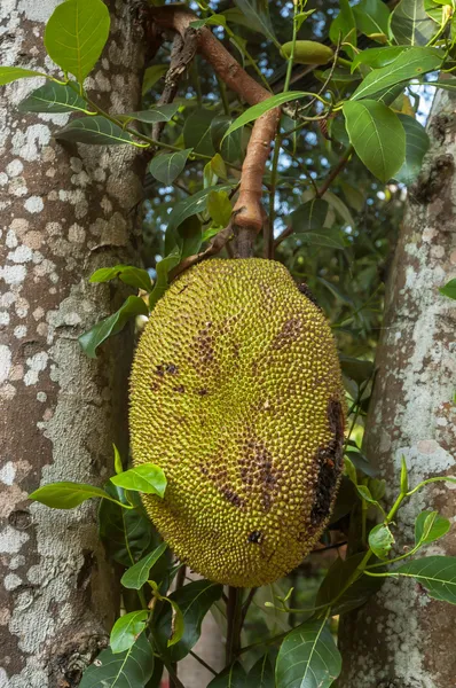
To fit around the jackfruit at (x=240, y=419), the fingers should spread 26 cm.
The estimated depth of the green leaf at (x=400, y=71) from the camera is 137 cm.
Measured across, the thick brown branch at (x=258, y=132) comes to 4 cm.
